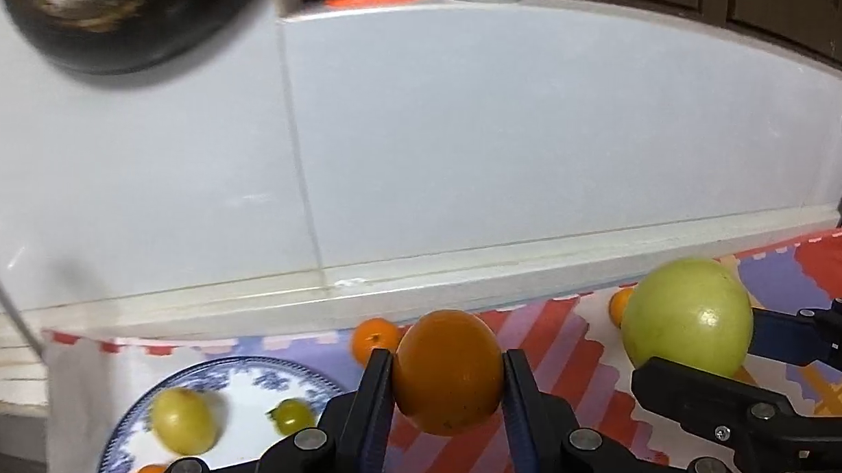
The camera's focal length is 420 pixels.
(1) camera to the orange at pixel (448, 369) distance pls
1) 11.0 centimetres
2) 2.5 centimetres
3) 5.2 centimetres
Solution: 1)
(2) Wider than 5 centimetres? I mean the orange at pixel (448, 369).
1) No
2) Yes
Solution: 1)
(3) How far from the camera would you say the blue-patterned plate at pixel (123, 445) is?
1) 41.2 centimetres
2) 76.0 centimetres
3) 12.1 centimetres
4) 22.3 centimetres
Solution: 4)
